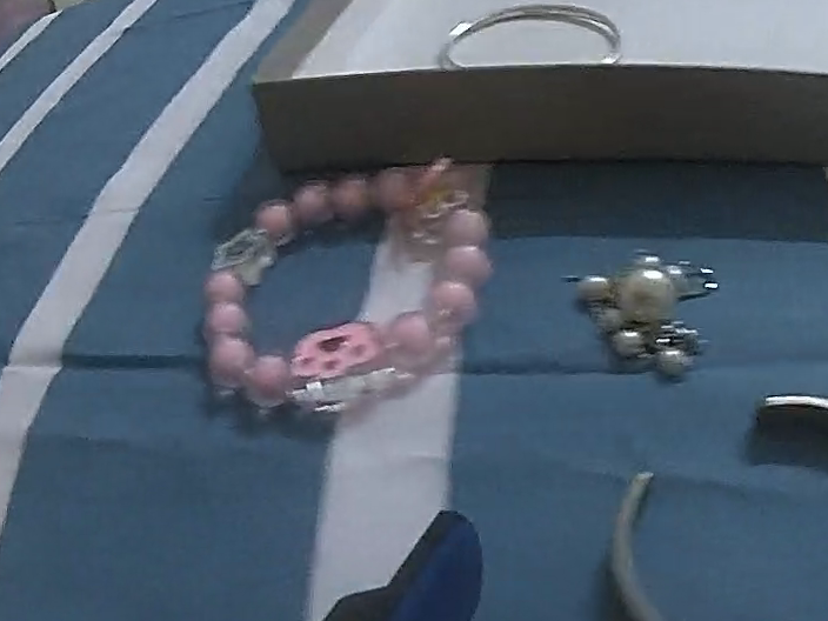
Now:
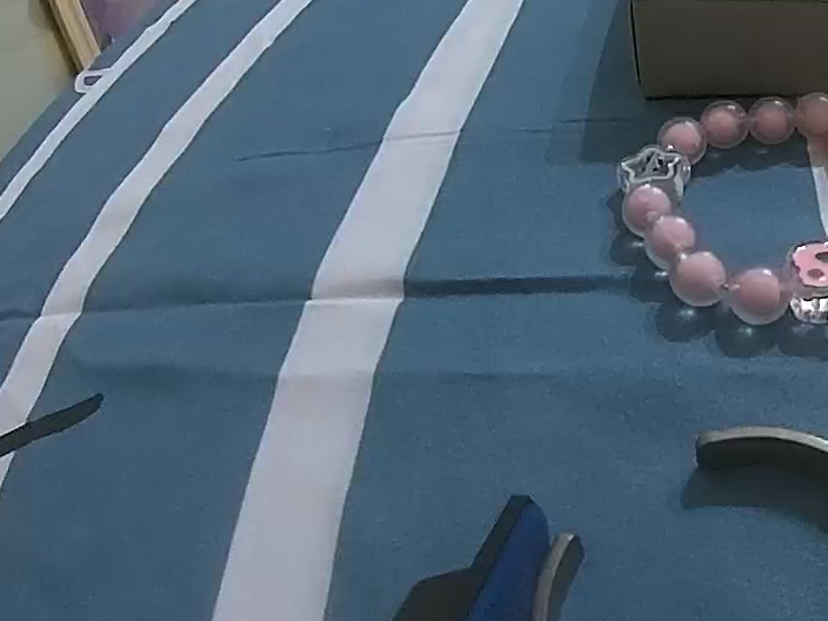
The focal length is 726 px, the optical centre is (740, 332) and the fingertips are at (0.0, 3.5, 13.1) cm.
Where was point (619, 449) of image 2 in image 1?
[149, 512]
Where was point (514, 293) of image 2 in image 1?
[124, 368]
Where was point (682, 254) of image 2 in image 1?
[225, 339]
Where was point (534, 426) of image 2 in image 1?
[107, 486]
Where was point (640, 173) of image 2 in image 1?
[227, 257]
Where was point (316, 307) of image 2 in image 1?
[9, 372]
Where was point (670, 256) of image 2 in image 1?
[214, 342]
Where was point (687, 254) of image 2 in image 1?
[228, 339]
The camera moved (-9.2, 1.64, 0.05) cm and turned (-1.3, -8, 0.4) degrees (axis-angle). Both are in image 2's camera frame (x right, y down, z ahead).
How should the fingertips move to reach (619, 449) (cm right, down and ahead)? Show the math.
Match in image 1: (149, 512)
Lens distortion: too large to triangulate
Depth by eye ≈ 13.7 cm
Right of the camera = (x − centre x) × depth ÷ focal length = (619 − 740) × 13.7 ÷ 726 = -2.3 cm
Down from the camera = (y − centre y) × depth ÷ focal length = (449 − 332) × 13.7 ÷ 726 = 2.2 cm
From the fingertips = (right, down, depth) − fingertips = (-2.3, 2.2, 13.7) − (0.0, 3.5, 13.1) = (-2.3, -1.3, 0.6) cm
Is that point where the fingertips would close? maybe
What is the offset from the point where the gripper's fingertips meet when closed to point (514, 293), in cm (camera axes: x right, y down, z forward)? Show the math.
Match in image 1: (124, 368)
Lens distortion: too large to triangulate
Depth by eye ≈ 16.4 cm
Right of the camera ≈ -5.3 cm
Down from the camera ≈ -0.9 cm
From the fingertips = (right, down, depth) − fingertips = (-5.3, -0.9, 16.4) − (0.0, 3.5, 13.1) = (-5.3, -4.4, 3.3) cm
Is that point where the fingertips would close? no
